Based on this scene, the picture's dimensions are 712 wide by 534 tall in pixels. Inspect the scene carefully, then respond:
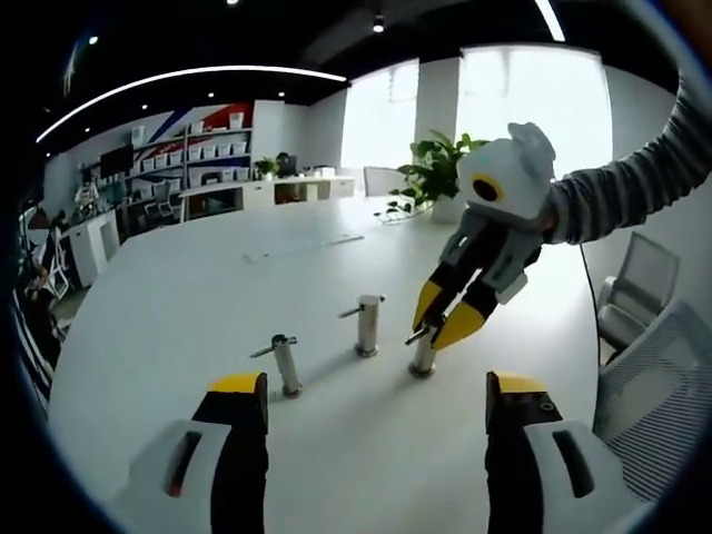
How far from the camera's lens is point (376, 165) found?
360.3 centimetres

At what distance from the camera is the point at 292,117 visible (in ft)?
14.76

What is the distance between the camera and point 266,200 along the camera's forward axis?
8.526ft

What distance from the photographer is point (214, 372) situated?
185 millimetres

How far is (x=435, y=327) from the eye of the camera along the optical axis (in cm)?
19.3

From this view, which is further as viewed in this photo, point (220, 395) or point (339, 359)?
point (339, 359)

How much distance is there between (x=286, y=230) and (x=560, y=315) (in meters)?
0.68

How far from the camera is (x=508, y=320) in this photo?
0.30 meters

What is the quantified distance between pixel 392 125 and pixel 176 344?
383.1 centimetres

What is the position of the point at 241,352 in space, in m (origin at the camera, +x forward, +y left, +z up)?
(0.218, 0.140, -0.086)

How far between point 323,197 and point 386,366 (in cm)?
341.5

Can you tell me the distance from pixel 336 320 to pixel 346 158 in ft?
14.64

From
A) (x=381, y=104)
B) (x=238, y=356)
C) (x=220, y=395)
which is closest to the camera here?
(x=220, y=395)

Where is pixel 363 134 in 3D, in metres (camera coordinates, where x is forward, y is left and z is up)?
(3.656, 0.147, 2.442)

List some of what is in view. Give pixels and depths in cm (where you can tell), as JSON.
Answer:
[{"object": "office chair", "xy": [633, 289]}, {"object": "pins", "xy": [286, 366], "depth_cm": 16.5}]

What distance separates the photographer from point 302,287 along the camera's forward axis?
1.162 ft

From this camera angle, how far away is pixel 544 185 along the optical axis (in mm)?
133

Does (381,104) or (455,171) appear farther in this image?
(381,104)
